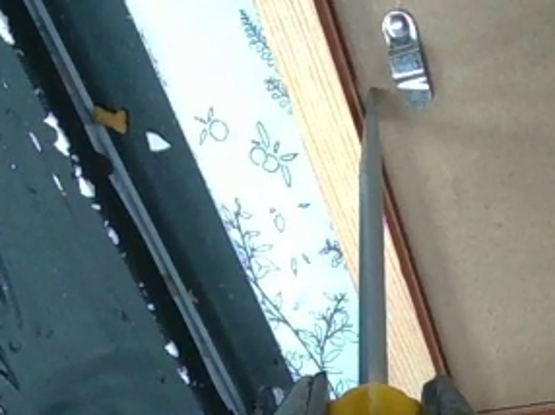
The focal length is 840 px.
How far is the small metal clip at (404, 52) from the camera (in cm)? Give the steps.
True size ≈ 2.4 cm
Edge pixels: (395, 10), (417, 108)
Apparent size = √((417 − 395)² + (108 − 10)²) = 100 px
Depth = focal length × true size ÷ apparent size = 840 × 2.4 ÷ 100 = 20.2 cm
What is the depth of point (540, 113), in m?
0.203
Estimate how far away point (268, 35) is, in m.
0.198
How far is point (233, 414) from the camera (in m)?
0.286
